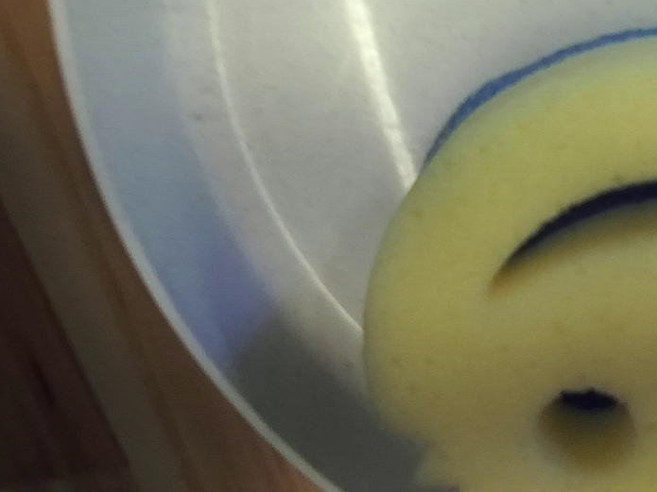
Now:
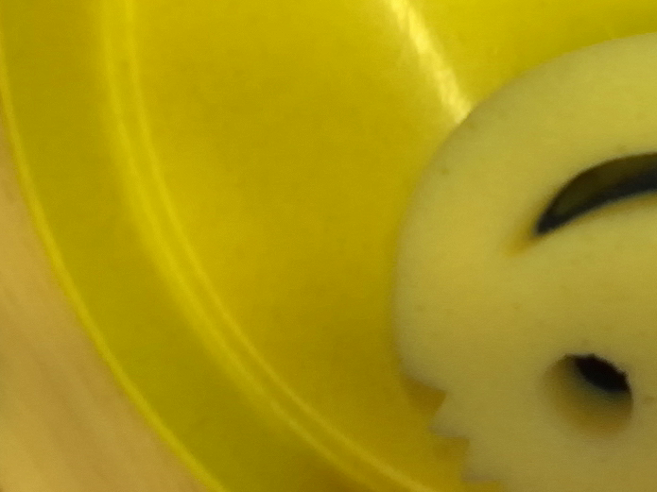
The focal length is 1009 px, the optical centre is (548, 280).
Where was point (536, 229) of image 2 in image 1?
moved
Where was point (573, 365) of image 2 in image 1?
moved
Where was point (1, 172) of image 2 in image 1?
out of view
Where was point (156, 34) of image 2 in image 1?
out of view
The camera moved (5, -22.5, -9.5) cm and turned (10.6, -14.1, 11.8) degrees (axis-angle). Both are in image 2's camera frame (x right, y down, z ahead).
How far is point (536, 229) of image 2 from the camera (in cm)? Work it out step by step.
Same point in image 1: it moved, so can't triangulate
Depth ≈ 16.6 cm
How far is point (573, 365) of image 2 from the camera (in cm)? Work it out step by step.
Same point in image 1: it moved, so can't triangulate
Depth ≈ 18.3 cm
